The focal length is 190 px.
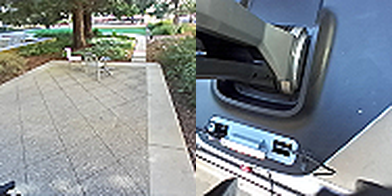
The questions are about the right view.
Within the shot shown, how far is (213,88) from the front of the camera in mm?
431

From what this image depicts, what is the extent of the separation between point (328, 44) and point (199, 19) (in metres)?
0.278

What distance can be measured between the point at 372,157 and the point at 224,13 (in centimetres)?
62.6

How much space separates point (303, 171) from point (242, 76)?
25.6cm

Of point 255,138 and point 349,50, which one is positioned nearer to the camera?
point 349,50

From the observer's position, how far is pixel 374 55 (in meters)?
0.360

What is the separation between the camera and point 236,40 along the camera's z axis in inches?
7.78

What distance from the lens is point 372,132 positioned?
0.633 metres

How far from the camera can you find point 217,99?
44.8 cm

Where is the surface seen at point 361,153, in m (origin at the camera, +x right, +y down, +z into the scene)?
(0.218, 0.181, 0.646)

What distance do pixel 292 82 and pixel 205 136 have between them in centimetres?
30.4

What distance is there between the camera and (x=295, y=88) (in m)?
0.351

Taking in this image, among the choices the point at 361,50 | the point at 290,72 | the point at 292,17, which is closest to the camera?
the point at 290,72

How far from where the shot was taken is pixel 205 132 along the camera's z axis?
0.457m

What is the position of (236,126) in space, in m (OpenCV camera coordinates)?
(-0.136, 0.067, 0.435)

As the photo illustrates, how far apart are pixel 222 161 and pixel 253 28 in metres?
0.798

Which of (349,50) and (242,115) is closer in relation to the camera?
(349,50)

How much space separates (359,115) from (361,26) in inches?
6.50

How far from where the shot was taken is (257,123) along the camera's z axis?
0.414 m

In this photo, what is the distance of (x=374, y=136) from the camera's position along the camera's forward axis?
63.4cm

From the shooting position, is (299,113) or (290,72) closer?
(290,72)

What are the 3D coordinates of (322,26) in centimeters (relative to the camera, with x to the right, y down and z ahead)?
(5.4, -14.0, 37.6)

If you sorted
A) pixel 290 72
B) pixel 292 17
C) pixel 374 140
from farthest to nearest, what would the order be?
pixel 374 140, pixel 292 17, pixel 290 72
